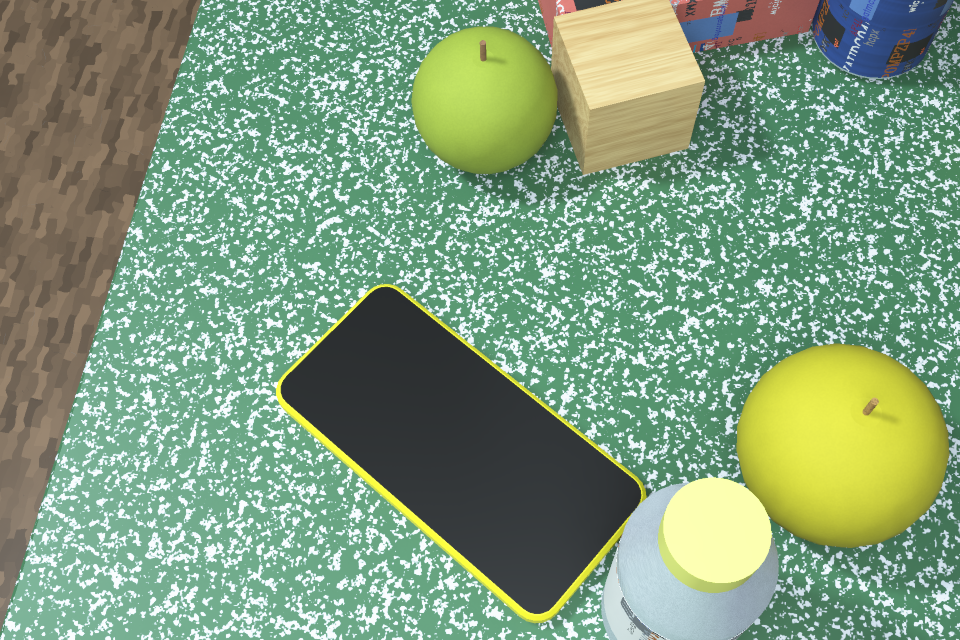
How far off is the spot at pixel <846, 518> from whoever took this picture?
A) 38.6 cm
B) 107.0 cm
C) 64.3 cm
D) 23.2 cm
A
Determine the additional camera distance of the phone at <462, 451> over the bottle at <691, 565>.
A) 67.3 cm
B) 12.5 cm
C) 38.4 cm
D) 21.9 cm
B
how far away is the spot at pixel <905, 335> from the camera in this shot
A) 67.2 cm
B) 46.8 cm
B
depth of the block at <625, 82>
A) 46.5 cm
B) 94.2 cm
A
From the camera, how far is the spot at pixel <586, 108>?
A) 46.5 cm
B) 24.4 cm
A
